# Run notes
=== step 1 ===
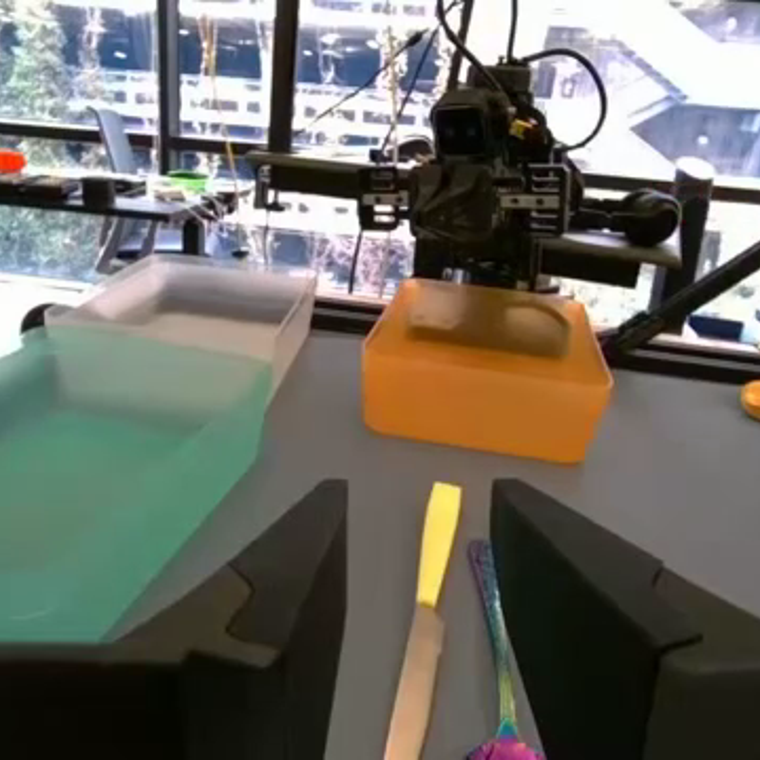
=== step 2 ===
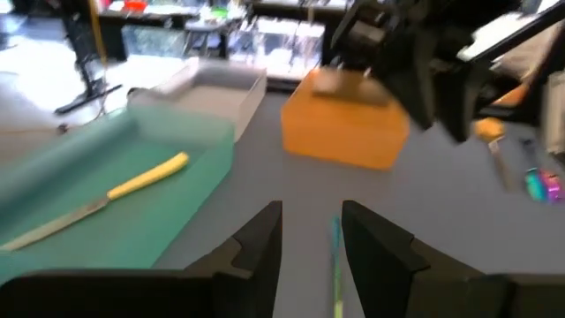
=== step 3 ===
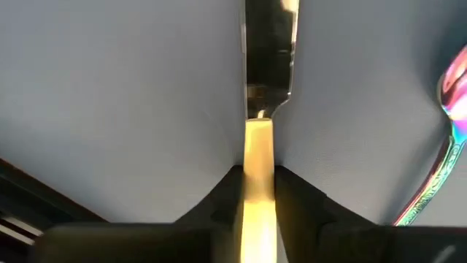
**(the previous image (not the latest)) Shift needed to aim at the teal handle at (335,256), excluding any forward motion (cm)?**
right: 4.2; down: 13.9

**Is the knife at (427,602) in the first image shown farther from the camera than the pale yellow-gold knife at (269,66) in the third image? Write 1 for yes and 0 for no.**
1

